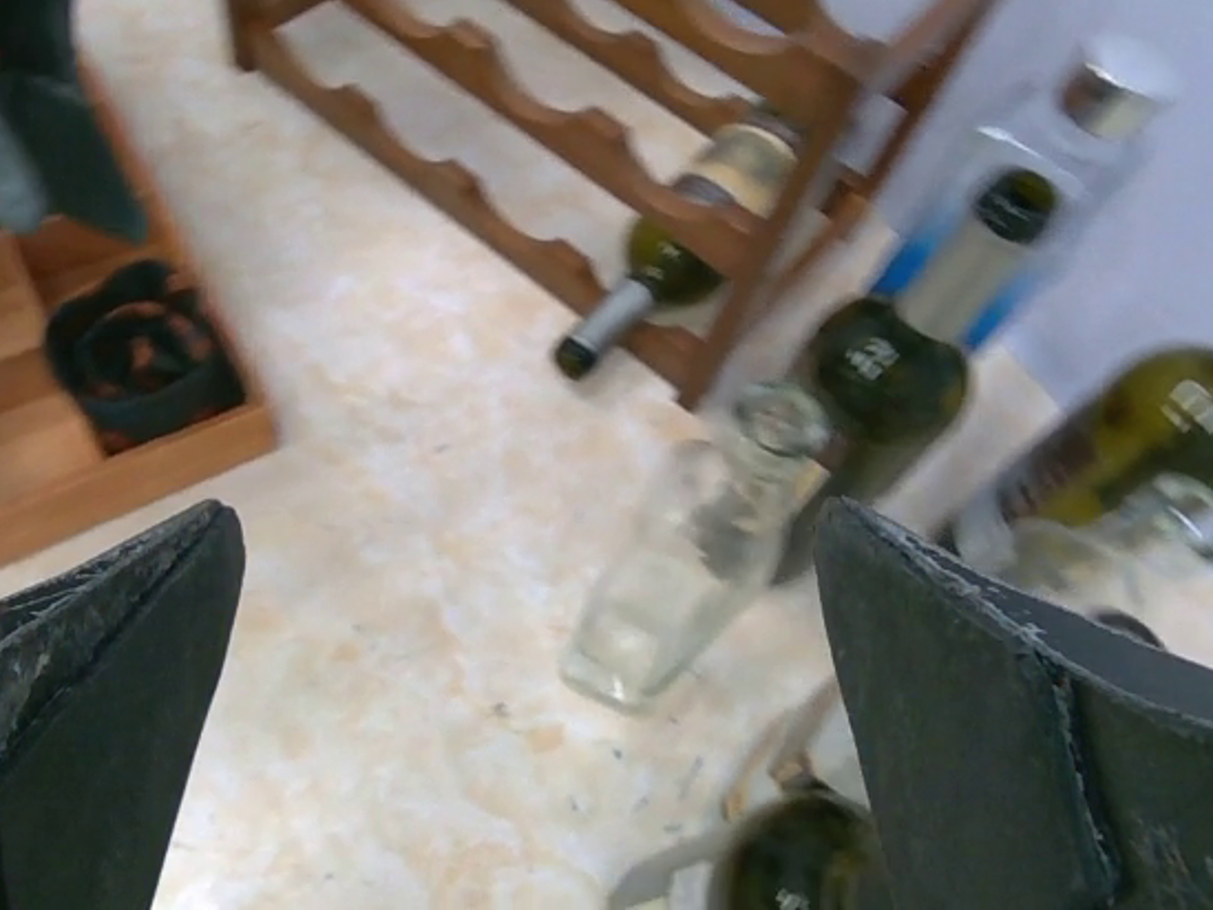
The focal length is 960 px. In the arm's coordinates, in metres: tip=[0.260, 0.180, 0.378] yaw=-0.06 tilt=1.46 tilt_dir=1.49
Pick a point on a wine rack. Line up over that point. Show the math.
Wine rack: at (805, 65)
Spot straight below the gripper: (408, 858)
Error right in the image ≈ 0.131 m
Error up in the image ≈ 0.273 m
Image right, in the arm's axes = (cos(yaw), sin(yaw)) = (cos(-0.06), sin(-0.06)) = (0.998, -0.060)
Image up, in the arm's axes = (-sin(yaw), cos(yaw)) = (0.060, 0.998)
Move = error right × image right + error up × image up = 0.131 × (0.998, -0.060) + 0.273 × (0.060, 0.998) = (0.147, 0.265) m
Target = tip + move = (0.260, 0.180) + (0.147, 0.265) = (0.407, 0.445) m
Distance to move = √(0.147² + 0.265²) = 0.303 m
Lined up before moving (within 0.02 m)? 0.303 ≥ 0.02, so no
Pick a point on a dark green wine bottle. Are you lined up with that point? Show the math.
Dark green wine bottle: at (798, 864)
Spot straight below the gripper: (408, 858)
Error right in the image ≈ 0.107 m
Error up in the image ≈ -0.027 m
Image right, in the arm's axes = (cos(yaw), sin(yaw)) = (cos(-0.06), sin(-0.06)) = (0.998, -0.060)
Image up, in the arm's axes = (-sin(yaw), cos(yaw)) = (0.060, 0.998)
Move = error right × image right + error up × image up = 0.107 × (0.998, -0.060) + (-0.027) × (0.060, 0.998) = (0.105, -0.033) m
Target = tip + move = (0.260, 0.180) + (0.105, -0.033) = (0.365, 0.147) m
Distance to move = √(0.105² + (-0.033)²) = 0.110 m
Lined up (within 0.02 m)? 0.110 ≥ 0.02, so no
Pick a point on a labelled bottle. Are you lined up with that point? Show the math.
Labelled bottle: at (1066, 131)
Spot straight below the gripper: (408, 858)
Error right in the image ≈ 0.211 m
Error up in the image ≈ 0.211 m
Image right, in the arm's axes = (cos(yaw), sin(yaw)) = (cos(-0.06), sin(-0.06)) = (0.998, -0.060)
Image up, in the arm's axes = (-sin(yaw), cos(yaw)) = (0.060, 0.998)
Move = error right × image right + error up × image up = 0.211 × (0.998, -0.060) + 0.211 × (0.060, 0.998) = (0.223, 0.198) m
Target = tip + move = (0.260, 0.180) + (0.223, 0.198) = (0.483, 0.378) m
Distance to move = √(0.223² + 0.198²) = 0.298 m
Lined up (within 0.02 m)? 0.298 ≥ 0.02, so no
